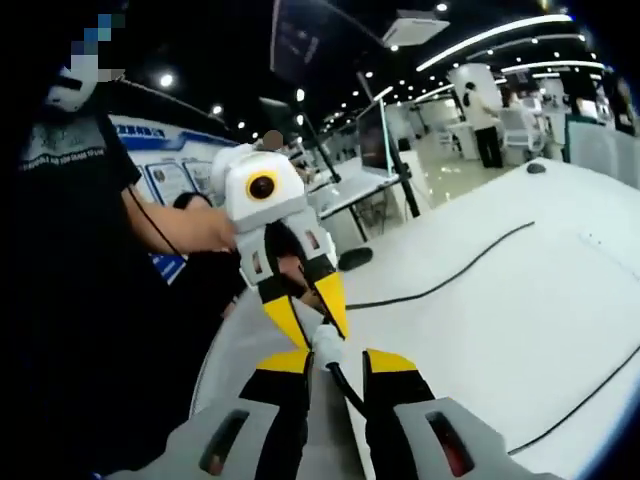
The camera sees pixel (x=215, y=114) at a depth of 2.317 m.
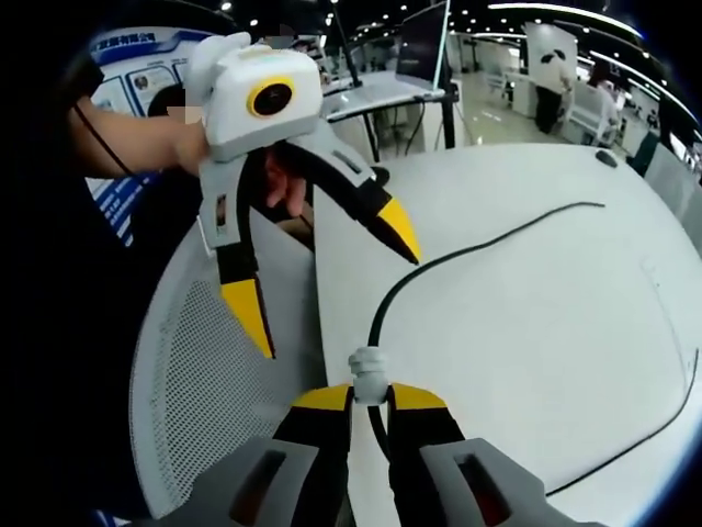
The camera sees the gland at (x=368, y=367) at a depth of 0.115 m.
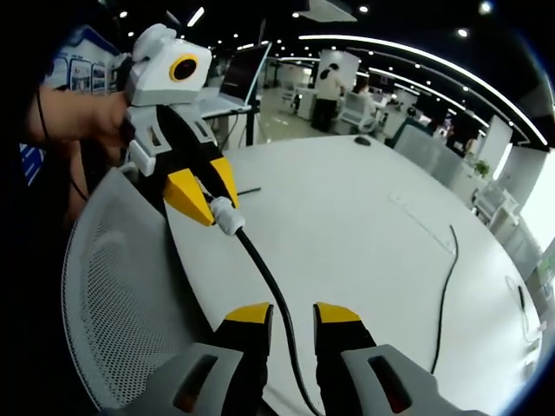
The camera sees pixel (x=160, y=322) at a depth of 0.173 m.
